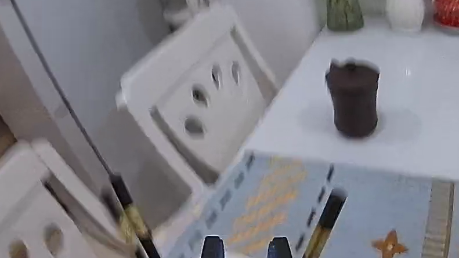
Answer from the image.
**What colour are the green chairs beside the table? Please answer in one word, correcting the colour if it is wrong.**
White

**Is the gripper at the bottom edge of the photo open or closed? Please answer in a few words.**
The gripper is open.

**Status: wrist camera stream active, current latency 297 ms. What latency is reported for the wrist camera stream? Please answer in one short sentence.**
The reported latency is 297 ms.

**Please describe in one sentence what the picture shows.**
The picture shows a table with a lidded jar and a patterned blue-grey cloth on it, with chairs alongside and a few other items at the far end.

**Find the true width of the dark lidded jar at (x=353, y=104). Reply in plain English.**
About 2.5 inches, judging by the image.

